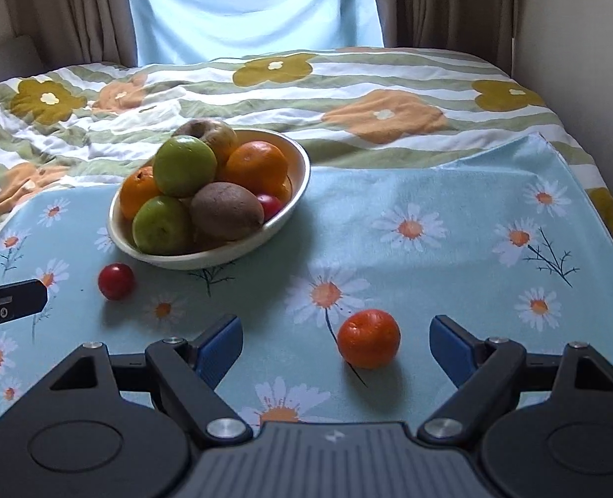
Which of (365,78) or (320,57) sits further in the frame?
(320,57)

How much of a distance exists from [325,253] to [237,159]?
4.65 inches

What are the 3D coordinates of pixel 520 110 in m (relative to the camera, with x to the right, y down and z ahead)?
(0.523, -0.338, 0.752)

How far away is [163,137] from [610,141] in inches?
46.54

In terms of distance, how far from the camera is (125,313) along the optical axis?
279mm

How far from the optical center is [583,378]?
0.232 ft

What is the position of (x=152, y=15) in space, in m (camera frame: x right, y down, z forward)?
(-0.737, -1.062, 1.349)

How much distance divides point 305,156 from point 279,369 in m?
0.195

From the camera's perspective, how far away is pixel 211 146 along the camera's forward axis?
331mm

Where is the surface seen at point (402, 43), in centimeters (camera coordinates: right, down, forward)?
(38.5, -84.3, 131.7)

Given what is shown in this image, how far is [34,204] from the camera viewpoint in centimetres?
41.5

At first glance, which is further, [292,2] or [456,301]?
[292,2]

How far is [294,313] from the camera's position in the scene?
0.868ft

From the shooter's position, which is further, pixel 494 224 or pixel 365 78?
pixel 365 78

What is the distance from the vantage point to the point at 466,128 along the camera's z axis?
0.741 metres

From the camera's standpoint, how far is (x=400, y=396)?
0.688 feet

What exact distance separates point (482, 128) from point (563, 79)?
19.56 inches

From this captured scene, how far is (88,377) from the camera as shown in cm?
8.1

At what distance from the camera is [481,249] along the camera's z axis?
11.13 inches

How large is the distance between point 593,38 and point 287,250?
1026 mm

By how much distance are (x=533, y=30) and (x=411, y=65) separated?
51.3 cm

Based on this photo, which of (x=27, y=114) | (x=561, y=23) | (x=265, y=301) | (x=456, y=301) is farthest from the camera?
(x=27, y=114)

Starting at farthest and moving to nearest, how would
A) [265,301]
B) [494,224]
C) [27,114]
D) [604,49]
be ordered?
[27,114]
[604,49]
[494,224]
[265,301]
